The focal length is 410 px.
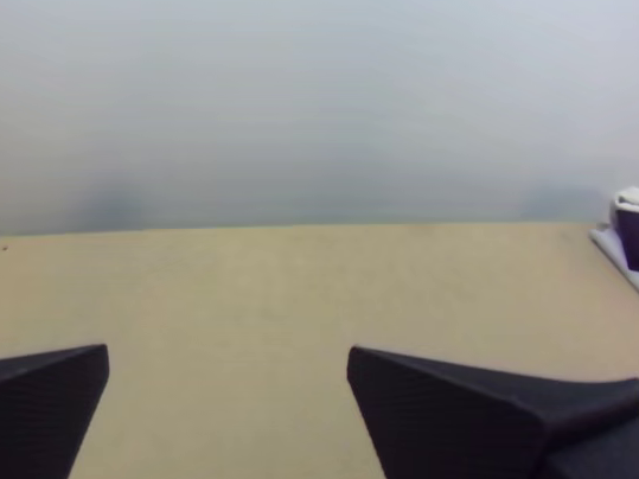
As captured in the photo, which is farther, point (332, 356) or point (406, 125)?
point (406, 125)

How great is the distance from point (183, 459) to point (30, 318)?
23.0 centimetres

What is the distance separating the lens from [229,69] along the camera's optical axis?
0.520m

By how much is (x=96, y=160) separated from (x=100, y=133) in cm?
4.6

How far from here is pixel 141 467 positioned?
25.5 cm

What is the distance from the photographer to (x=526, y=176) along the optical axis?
2.502 ft

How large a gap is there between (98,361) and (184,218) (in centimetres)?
57.5

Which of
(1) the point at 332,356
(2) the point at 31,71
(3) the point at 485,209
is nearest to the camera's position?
(1) the point at 332,356

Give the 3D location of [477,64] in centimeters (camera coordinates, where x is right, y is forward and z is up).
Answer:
(27.4, 60.1, 28.3)

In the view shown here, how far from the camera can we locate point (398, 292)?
1.540 feet

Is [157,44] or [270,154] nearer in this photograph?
[157,44]

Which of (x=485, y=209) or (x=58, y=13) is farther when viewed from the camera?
(x=485, y=209)

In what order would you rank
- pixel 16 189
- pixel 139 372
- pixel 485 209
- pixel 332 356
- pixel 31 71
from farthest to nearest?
pixel 485 209
pixel 16 189
pixel 31 71
pixel 332 356
pixel 139 372

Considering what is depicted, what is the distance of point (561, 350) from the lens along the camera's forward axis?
42.6 cm

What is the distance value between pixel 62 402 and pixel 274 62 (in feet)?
1.772

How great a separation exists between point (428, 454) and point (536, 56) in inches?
29.85

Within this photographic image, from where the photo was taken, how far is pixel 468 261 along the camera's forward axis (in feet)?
1.769

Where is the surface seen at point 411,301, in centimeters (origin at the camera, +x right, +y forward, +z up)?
(10.8, 45.8, -6.9)

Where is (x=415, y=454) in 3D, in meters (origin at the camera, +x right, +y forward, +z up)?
(0.022, 0.075, -0.044)

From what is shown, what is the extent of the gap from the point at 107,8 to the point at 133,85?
119 millimetres

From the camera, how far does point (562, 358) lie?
416 mm

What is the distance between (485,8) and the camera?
54.5cm

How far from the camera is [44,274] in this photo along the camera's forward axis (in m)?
0.395
